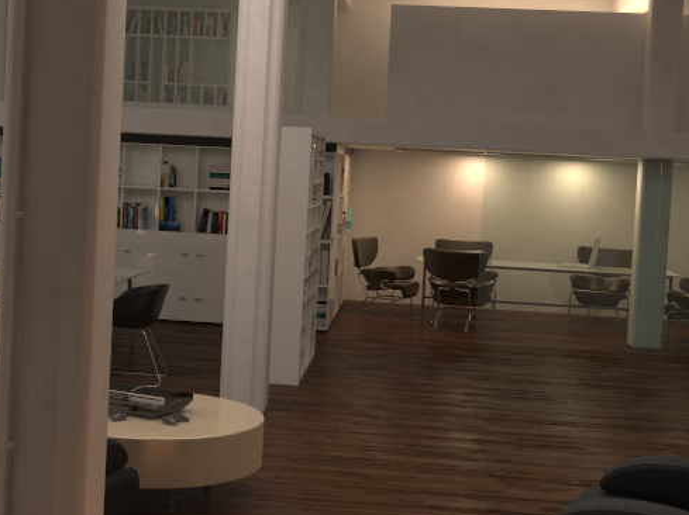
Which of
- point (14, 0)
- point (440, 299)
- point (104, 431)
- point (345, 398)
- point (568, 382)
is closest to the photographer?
point (14, 0)

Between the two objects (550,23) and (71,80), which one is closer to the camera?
(71,80)

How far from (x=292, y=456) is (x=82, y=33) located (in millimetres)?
5608

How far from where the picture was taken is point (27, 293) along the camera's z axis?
16.6 feet

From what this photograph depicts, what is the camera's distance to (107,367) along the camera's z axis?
213 inches

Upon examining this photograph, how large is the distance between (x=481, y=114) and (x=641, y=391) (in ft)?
18.0

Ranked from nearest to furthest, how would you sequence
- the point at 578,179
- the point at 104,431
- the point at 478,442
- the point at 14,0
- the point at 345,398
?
1. the point at 14,0
2. the point at 104,431
3. the point at 478,442
4. the point at 345,398
5. the point at 578,179

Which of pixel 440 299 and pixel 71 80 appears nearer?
pixel 71 80

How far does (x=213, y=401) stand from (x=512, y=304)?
8739 mm

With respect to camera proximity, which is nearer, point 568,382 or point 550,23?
point 568,382

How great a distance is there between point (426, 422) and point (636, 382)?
13.3 feet

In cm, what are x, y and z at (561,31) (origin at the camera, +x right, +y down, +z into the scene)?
(308, -322, 1791)

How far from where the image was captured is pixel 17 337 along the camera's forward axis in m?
5.08

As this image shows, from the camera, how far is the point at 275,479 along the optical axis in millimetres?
9226

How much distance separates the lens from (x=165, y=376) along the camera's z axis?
43.3ft

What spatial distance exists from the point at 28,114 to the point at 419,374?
9.70 meters

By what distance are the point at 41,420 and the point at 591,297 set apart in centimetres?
1284

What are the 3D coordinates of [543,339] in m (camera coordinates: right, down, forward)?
(2.69, 1.11, 17.18)

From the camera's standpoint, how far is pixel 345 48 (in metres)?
21.5

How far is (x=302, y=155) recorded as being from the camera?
511 inches

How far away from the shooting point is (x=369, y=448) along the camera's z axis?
10434mm

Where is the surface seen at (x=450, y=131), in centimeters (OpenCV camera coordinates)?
(140, -168, 1664)

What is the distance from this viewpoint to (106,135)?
202 inches
